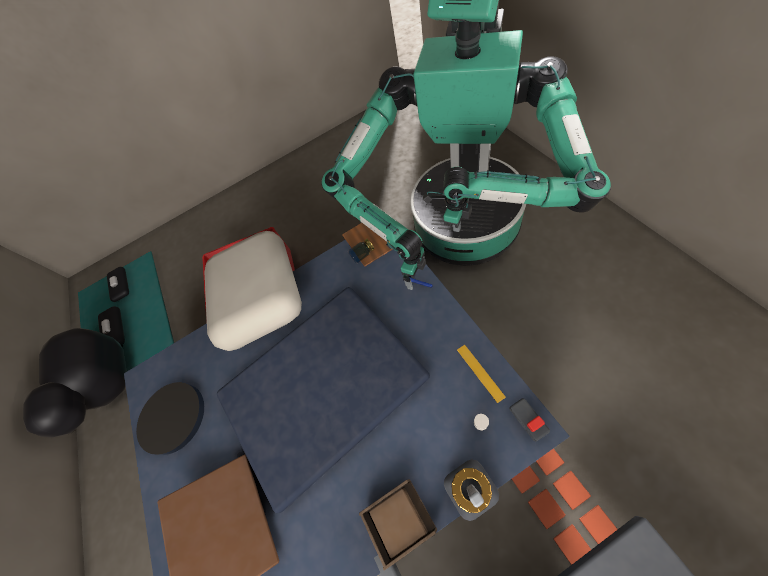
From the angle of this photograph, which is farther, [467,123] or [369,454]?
[467,123]

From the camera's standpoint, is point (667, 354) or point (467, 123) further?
point (667, 354)

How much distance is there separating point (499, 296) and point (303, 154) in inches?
70.45

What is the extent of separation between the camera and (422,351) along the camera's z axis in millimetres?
1248

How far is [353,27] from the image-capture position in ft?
7.179

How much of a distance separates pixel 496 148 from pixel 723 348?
155.3 cm

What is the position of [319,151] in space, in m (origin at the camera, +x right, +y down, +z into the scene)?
(-0.481, -1.018, 2.526)

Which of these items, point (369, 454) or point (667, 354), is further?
point (667, 354)

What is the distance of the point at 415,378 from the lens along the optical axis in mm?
1162

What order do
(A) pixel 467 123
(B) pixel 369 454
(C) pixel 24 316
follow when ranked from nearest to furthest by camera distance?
(B) pixel 369 454, (A) pixel 467 123, (C) pixel 24 316

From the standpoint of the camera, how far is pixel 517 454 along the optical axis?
103.9 cm

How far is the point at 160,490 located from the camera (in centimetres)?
119.9

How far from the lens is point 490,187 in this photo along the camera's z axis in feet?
3.118

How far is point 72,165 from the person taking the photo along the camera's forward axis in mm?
1959

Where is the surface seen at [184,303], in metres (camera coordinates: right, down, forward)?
(-1.235, 0.096, 2.097)

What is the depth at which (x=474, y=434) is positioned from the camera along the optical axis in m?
1.087

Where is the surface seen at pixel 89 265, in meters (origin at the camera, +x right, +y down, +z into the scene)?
(-2.111, -0.161, 2.429)

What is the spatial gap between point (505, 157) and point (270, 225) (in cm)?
158.4

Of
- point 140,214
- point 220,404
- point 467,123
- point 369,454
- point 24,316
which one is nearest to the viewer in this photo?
point 369,454

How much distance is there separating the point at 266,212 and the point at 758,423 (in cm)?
266.4

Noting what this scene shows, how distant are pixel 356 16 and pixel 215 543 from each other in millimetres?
2758

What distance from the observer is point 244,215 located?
2361 millimetres

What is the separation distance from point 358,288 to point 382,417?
1.750 ft
